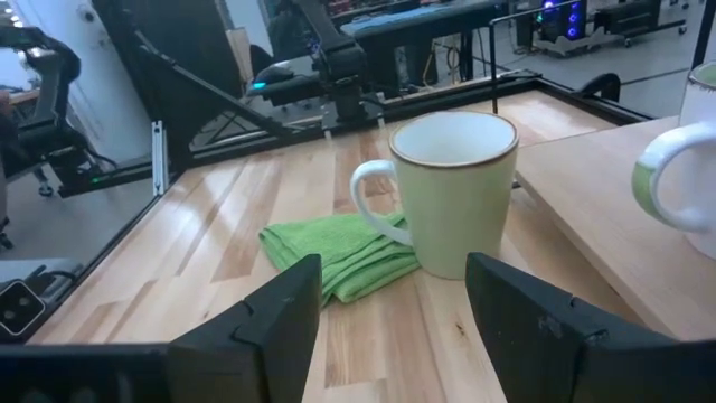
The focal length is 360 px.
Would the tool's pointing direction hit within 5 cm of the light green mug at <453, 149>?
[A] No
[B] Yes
A
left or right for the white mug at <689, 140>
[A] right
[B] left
A
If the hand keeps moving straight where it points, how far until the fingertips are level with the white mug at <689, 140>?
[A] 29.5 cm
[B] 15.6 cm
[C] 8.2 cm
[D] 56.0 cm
C
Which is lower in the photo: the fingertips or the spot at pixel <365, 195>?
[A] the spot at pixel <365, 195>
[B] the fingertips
B
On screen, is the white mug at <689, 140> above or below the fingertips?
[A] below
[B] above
B
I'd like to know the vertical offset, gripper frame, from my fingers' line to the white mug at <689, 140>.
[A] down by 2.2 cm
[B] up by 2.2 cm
B
